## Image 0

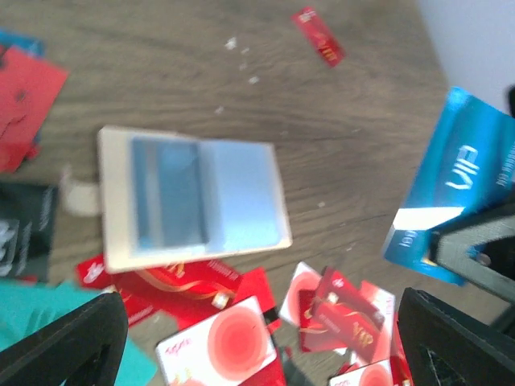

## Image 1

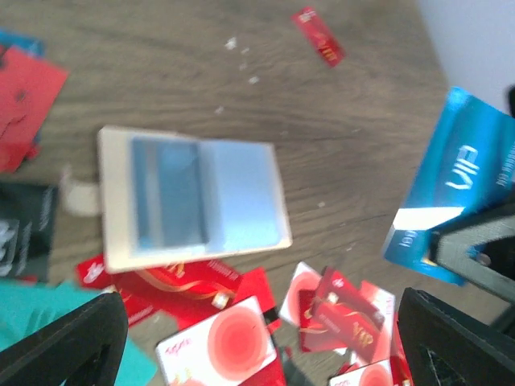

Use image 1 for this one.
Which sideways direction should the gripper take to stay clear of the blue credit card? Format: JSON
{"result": "left"}
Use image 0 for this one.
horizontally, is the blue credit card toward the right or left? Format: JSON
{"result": "right"}
